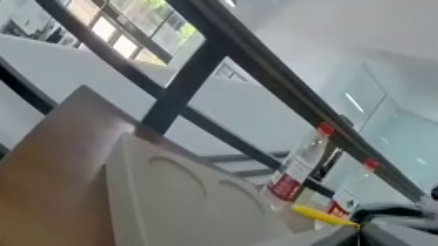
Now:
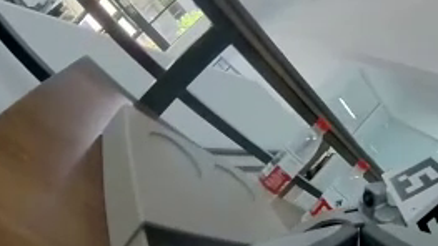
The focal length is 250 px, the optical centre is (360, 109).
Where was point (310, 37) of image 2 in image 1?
[310, 36]
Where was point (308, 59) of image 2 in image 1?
[310, 57]
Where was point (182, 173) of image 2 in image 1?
[187, 195]
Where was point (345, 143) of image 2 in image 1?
[352, 142]
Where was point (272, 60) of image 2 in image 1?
[270, 67]
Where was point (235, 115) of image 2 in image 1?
[243, 121]
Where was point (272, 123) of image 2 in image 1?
[280, 126]
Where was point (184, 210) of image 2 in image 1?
[190, 234]
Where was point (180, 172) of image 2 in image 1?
[185, 194]
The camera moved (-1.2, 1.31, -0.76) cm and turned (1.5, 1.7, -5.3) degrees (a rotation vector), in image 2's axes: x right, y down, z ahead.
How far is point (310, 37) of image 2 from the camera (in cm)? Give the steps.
Same point in image 1: (310, 36)
Lens distortion: small
Corrected for the turn = (310, 36) rotated by (-1.5, -1.7, 5.3) degrees = (309, 38)
Shift in x = 309 - 310 = -1 px, too small to triangulate
Estimated depth ≈ 446.9 cm
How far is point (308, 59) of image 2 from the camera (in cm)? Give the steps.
Same point in image 1: (310, 57)
Lens distortion: small
Corrected for the turn = (310, 57) rotated by (-1.5, -1.7, 5.3) degrees = (307, 59)
Shift in x = 307 - 308 = -1 px, too small to triangulate
Estimated depth ≈ 431.3 cm
